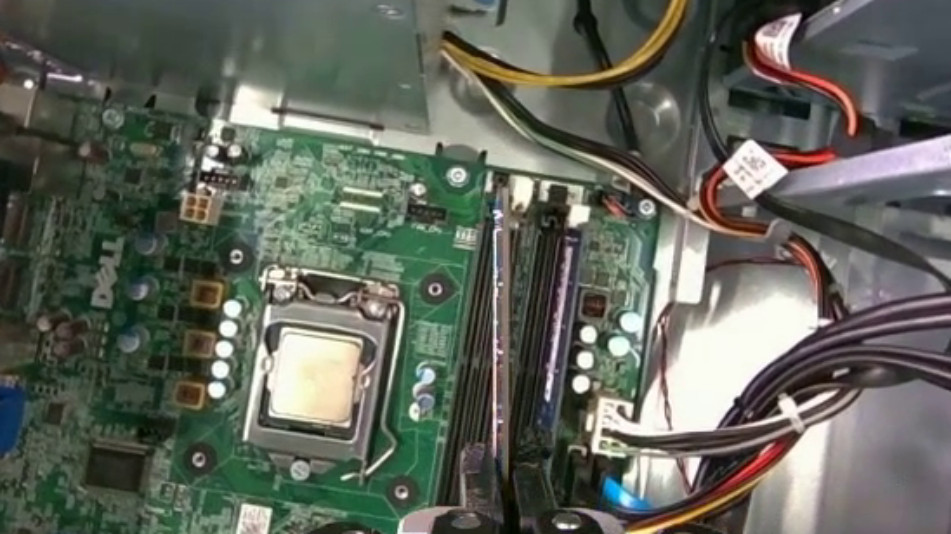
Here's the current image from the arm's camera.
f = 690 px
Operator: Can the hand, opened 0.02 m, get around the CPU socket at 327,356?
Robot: no
